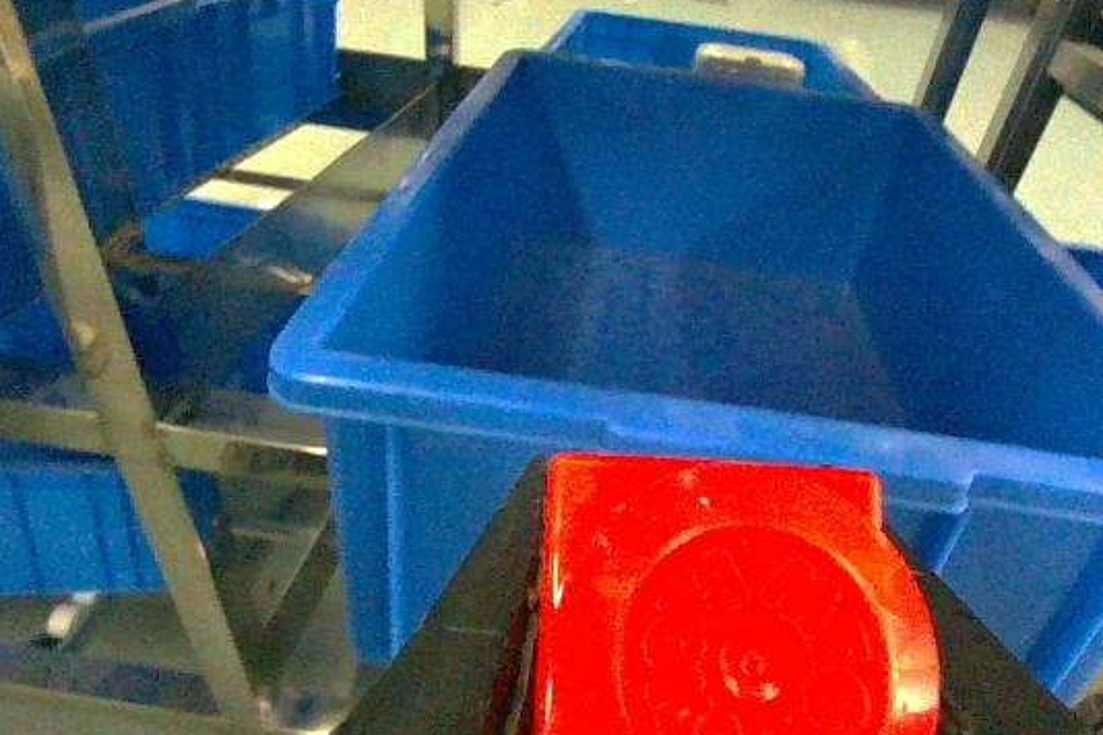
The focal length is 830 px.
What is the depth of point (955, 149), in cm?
60.6
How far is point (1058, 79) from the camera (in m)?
0.98
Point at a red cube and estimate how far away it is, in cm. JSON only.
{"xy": [726, 626], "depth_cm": 6.5}
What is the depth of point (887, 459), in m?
0.27
